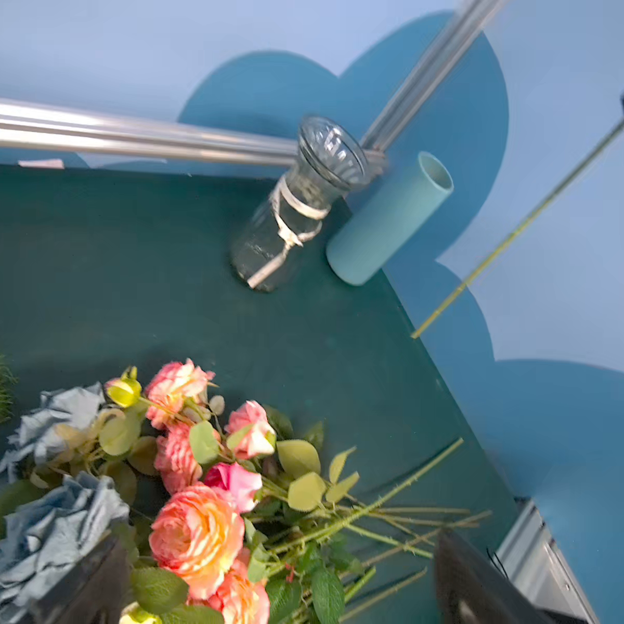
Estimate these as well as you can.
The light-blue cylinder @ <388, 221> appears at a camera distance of 537 mm.
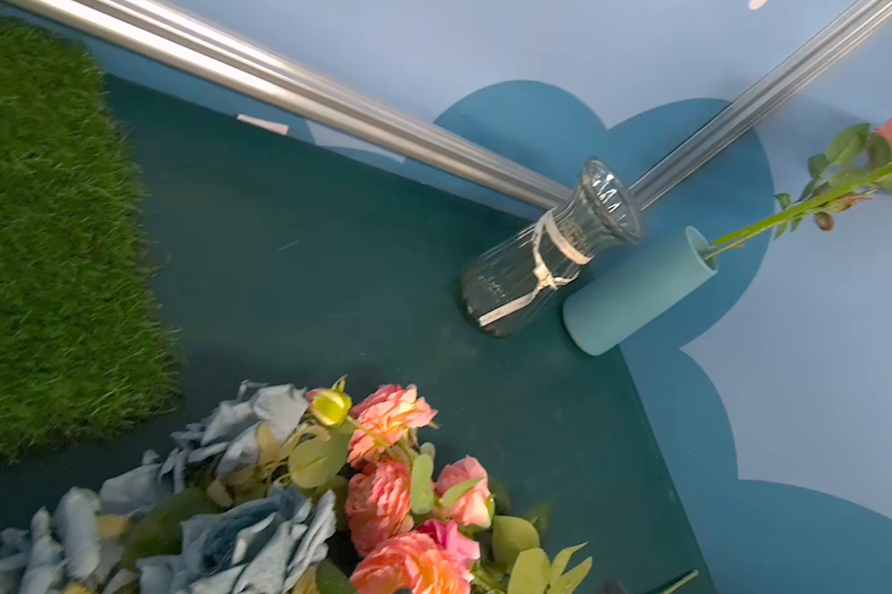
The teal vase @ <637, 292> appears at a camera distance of 629 mm.
